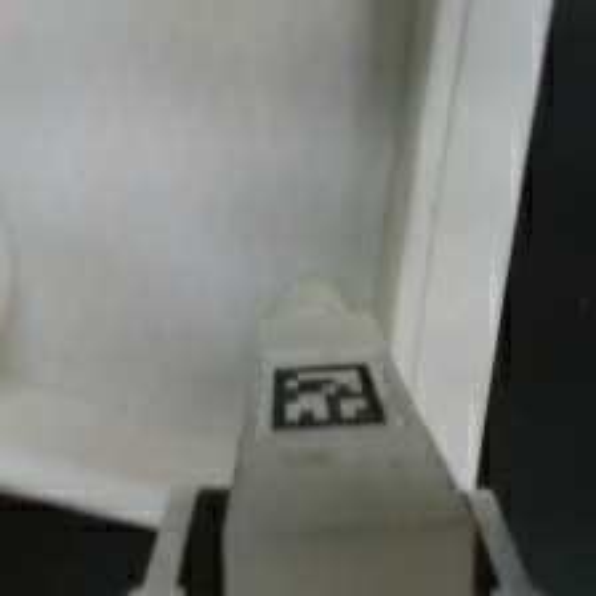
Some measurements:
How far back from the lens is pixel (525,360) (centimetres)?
14.2

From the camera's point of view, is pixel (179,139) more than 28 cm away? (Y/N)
N.

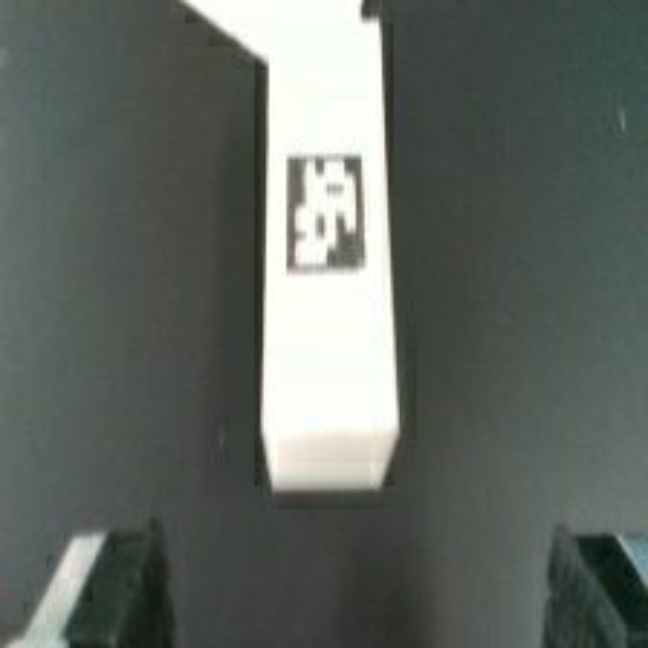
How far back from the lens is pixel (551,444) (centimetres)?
13.3

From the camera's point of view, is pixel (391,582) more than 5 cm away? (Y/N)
Y.

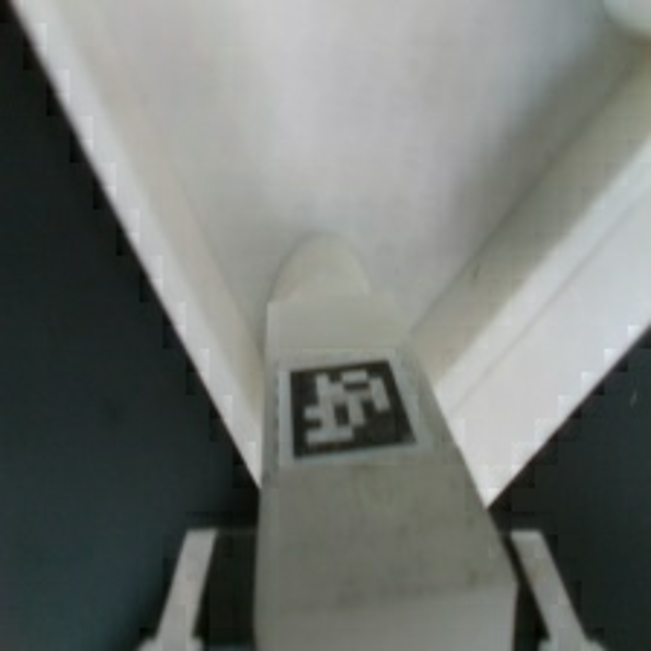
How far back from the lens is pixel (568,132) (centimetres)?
14.1

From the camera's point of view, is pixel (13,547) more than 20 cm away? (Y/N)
N.

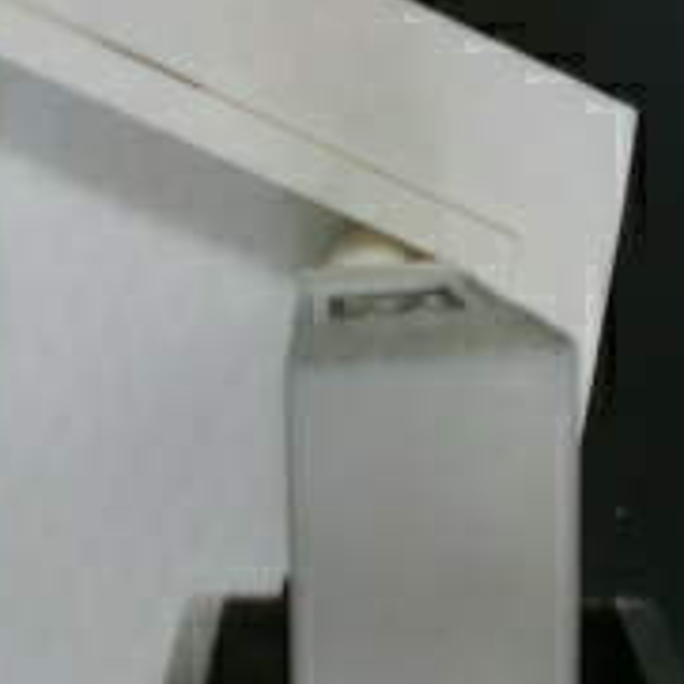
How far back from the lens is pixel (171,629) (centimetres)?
16.5

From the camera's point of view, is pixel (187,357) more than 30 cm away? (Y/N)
N.

